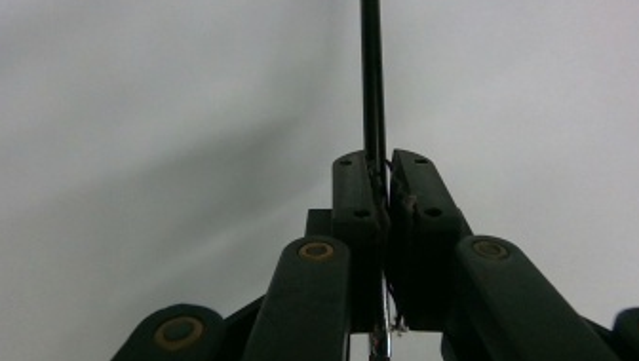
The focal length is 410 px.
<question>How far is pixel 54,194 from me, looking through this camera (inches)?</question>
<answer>5.7 inches or so.</answer>
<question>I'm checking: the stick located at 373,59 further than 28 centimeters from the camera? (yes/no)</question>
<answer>No.</answer>
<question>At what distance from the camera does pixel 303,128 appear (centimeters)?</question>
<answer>About 15.1 centimeters.</answer>
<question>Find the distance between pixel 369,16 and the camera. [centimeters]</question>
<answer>Estimated at 12.3 centimeters.</answer>
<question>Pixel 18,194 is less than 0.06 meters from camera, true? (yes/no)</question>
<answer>No.</answer>
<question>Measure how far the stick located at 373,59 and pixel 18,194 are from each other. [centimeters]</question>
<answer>It's about 12.7 centimeters.</answer>
